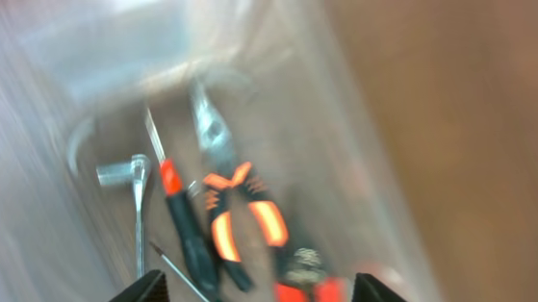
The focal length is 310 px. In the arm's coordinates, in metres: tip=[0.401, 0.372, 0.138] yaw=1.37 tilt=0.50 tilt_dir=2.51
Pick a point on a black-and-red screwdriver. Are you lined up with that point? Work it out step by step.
Black-and-red screwdriver: at (195, 249)
Going straight down, the gripper lands at: (218, 222)
Error right in the image ≈ -0.017 m
Error up in the image ≈ -0.019 m
Image right, in the arm's axes = (cos(yaw), sin(yaw)) = (cos(1.37), sin(1.37)) = (0.199, 0.980)
Image up, in the arm's axes = (-sin(yaw), cos(yaw)) = (-0.980, 0.199)
Move = error right * image right + error up * image up = -0.017 * (0.199, 0.980) + (-0.019) * (-0.980, 0.199) = (0.015, -0.020) m
Target = tip + move = (0.401, 0.372) + (0.015, -0.020) = (0.416, 0.352) m
Length of the move = sqrt(0.015^2 + (-0.020)^2) = 0.025 m
Lined up (within 0.02 m)? 0.025 >= 0.02, so no
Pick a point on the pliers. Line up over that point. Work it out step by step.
Pliers: at (306, 287)
Going straight down, the gripper lands at: (218, 222)
Error right in the image ≈ 0.071 m
Error up in the image ≈ -0.055 m
Image right, in the arm's axes = (cos(yaw), sin(yaw)) = (cos(1.37), sin(1.37)) = (0.199, 0.980)
Image up, in the arm's axes = (-sin(yaw), cos(yaw)) = (-0.980, 0.199)
Move = error right * image right + error up * image up = 0.071 * (0.199, 0.980) + (-0.055) * (-0.980, 0.199) = (0.068, 0.059) m
Target = tip + move = (0.401, 0.372) + (0.068, 0.059) = (0.469, 0.431) m
Length of the move = sqrt(0.068^2 + 0.059^2) = 0.090 m
Lined up before moving (within 0.02 m)? 0.090 >= 0.02, so no
